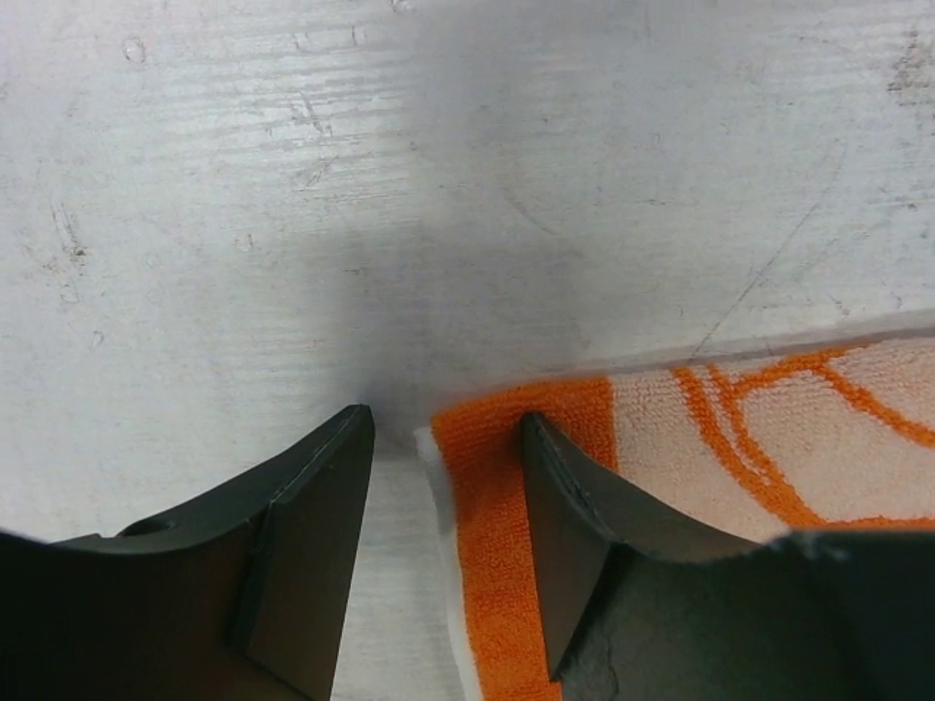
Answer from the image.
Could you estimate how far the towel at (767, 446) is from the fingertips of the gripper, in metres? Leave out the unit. 0.09
